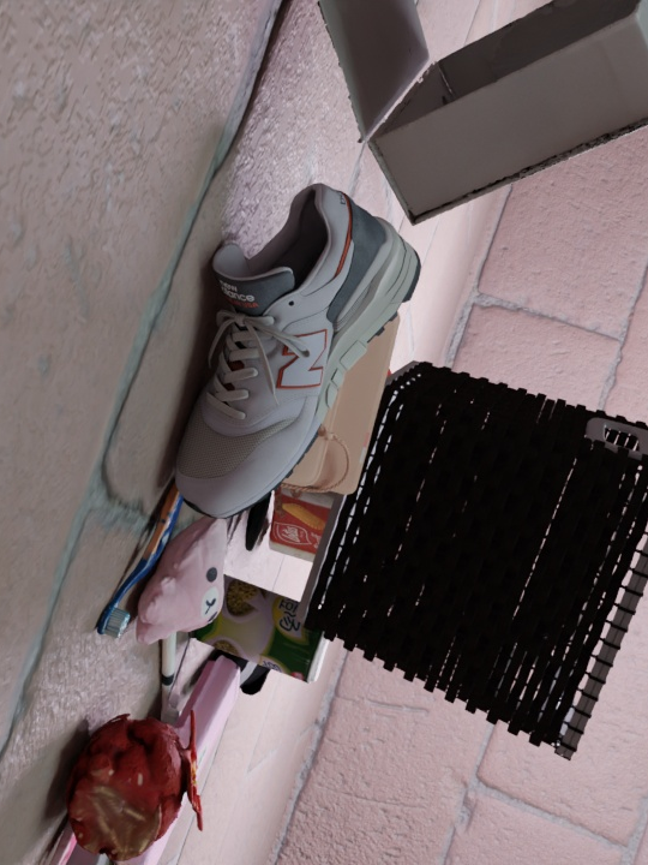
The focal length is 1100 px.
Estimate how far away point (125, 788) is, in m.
0.723
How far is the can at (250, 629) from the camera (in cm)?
100.4
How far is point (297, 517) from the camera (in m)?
1.102
